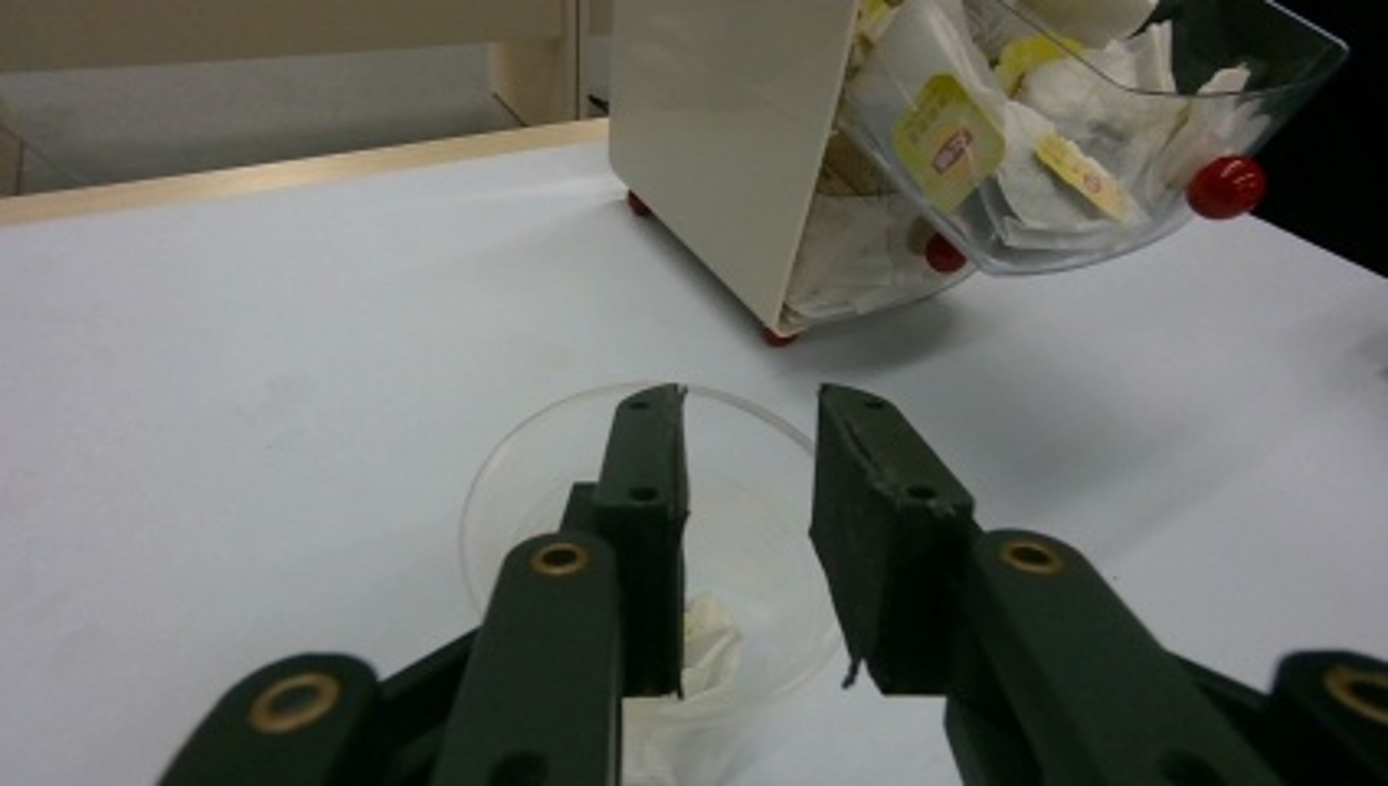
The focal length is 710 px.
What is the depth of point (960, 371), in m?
0.319
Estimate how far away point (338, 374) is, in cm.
27.2
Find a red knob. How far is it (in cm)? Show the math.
Position in the image: (1225, 188)
Edge pixels: (1225, 158), (1225, 217)
Span in the image = 217 - 158 = 59 px
Actual span ≈ 1.6 cm
Depth = focal length * actual span / span in the image = 710 * 1.6 / 59 = 19.3 cm
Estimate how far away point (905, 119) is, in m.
0.210
